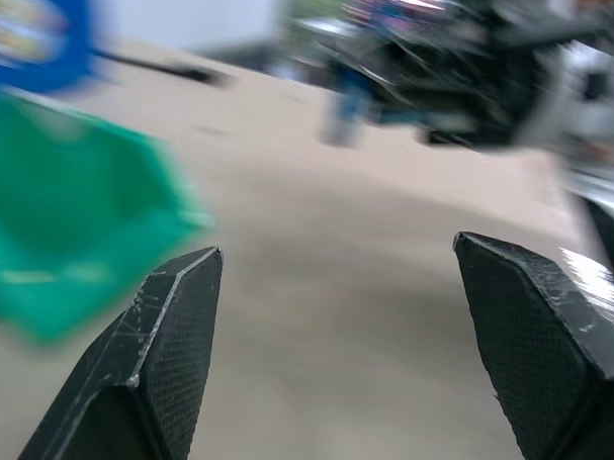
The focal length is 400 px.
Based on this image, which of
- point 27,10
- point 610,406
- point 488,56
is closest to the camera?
point 610,406

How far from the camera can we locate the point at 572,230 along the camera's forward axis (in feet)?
1.27

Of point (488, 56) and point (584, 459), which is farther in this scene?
point (488, 56)

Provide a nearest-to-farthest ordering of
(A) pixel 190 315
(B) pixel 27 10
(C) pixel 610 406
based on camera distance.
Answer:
(C) pixel 610 406, (A) pixel 190 315, (B) pixel 27 10

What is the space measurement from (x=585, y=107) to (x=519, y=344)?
189 mm

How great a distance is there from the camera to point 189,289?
0.250 feet

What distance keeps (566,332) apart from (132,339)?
6.7cm

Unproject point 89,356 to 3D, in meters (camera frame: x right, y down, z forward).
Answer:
(-0.033, 0.019, 0.060)

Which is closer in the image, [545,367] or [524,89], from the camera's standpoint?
[545,367]

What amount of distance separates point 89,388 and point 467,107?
184 millimetres

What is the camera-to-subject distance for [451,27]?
17.8cm

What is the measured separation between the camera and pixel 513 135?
0.625 ft

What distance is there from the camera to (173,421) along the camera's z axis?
65 millimetres

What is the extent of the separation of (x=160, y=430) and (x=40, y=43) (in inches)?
21.10

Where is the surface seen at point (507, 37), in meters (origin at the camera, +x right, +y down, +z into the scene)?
(0.085, -0.081, 0.168)

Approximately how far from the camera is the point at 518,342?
7.2 centimetres

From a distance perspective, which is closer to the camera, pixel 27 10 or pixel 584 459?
pixel 584 459

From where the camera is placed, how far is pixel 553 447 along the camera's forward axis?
0.207 feet

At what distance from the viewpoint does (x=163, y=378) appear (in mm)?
62

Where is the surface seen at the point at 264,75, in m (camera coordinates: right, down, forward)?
(-0.075, -0.275, 0.710)

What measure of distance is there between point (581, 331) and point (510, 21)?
0.519ft

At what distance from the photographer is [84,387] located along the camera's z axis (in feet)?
0.18
